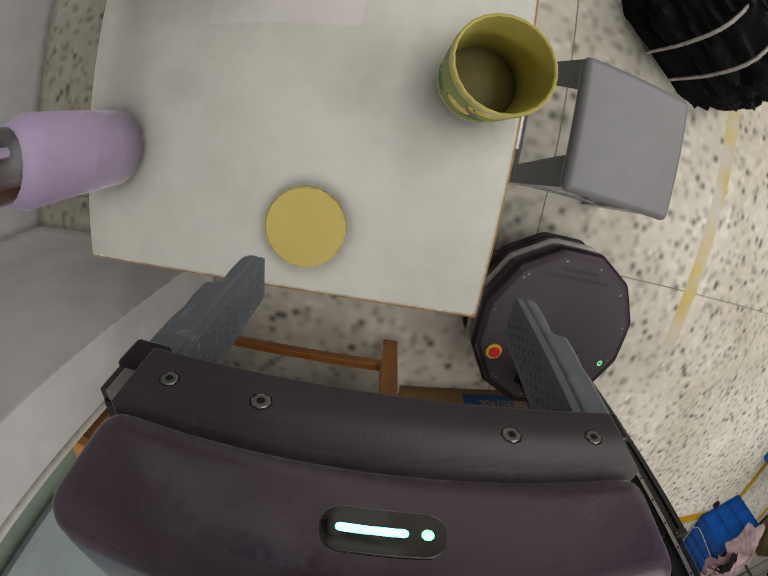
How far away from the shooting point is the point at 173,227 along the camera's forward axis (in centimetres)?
42.2

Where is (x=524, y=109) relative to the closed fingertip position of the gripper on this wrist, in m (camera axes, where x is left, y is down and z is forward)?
(-0.120, -0.160, 0.124)

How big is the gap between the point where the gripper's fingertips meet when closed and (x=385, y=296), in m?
0.284

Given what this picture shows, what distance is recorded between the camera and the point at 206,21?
32.6 centimetres

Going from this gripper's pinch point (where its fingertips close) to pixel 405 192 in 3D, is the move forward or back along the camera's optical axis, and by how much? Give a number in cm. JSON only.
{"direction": "forward", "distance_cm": 23.7}

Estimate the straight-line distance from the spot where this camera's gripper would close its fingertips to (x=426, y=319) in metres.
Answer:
1.142

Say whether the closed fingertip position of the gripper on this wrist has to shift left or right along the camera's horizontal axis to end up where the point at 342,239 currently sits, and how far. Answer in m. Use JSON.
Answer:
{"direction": "left", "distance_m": 0.048}

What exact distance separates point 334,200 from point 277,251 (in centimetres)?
8.9

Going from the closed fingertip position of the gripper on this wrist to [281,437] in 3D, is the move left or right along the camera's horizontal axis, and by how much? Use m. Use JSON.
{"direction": "left", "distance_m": 0.020}

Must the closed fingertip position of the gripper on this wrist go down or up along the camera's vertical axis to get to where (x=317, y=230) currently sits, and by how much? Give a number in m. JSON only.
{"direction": "up", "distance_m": 0.068}

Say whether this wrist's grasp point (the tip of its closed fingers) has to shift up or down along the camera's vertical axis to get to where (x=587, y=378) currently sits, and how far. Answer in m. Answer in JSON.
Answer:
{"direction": "down", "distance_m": 0.026}

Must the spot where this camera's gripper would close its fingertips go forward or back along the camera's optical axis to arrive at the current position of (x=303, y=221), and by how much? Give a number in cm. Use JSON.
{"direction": "forward", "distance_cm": 24.3}

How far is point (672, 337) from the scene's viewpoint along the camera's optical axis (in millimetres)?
1297

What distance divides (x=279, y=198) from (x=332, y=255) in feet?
0.287

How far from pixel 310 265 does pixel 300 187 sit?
90mm

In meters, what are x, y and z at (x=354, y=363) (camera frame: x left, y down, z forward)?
(0.095, 0.242, 1.192)

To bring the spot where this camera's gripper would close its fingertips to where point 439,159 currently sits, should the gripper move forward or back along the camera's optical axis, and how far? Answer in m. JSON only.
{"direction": "forward", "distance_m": 0.223}

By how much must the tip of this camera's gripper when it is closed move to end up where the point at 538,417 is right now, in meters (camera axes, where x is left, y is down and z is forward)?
(-0.032, 0.025, -0.089)

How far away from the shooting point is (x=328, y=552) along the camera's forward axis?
4.3cm

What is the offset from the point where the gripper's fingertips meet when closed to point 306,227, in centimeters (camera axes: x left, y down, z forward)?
(8.8, -7.1, 24.5)
